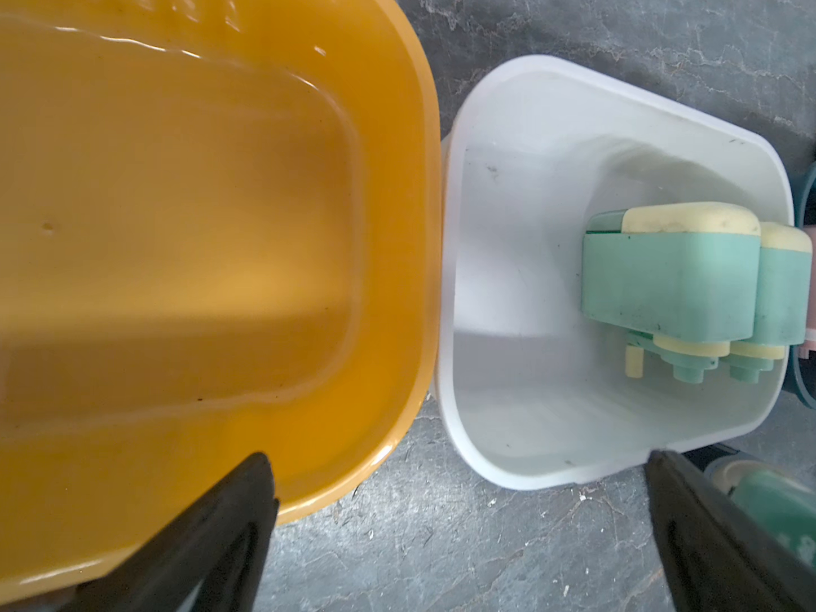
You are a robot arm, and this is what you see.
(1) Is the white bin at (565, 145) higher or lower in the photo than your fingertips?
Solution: higher
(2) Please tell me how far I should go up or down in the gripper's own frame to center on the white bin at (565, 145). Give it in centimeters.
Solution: up: 4.6 centimeters
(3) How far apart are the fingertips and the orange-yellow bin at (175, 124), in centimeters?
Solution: approximately 15.7 centimeters
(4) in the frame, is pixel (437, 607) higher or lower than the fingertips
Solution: lower
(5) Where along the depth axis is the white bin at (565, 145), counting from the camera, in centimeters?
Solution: approximately 22.1 centimeters
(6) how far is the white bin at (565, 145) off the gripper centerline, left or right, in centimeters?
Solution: right: 6.4 centimeters
